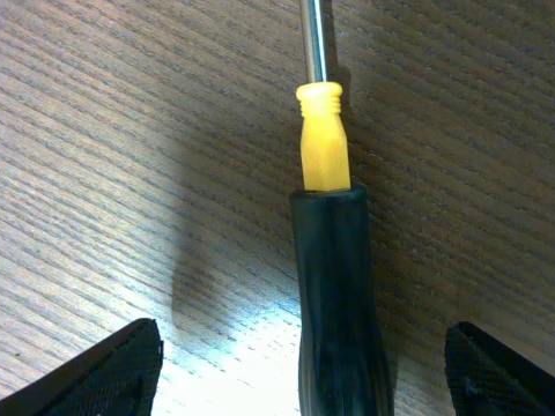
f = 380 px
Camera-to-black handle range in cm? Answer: 8.7 centimeters
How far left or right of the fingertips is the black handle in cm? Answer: right 1.0 centimeters
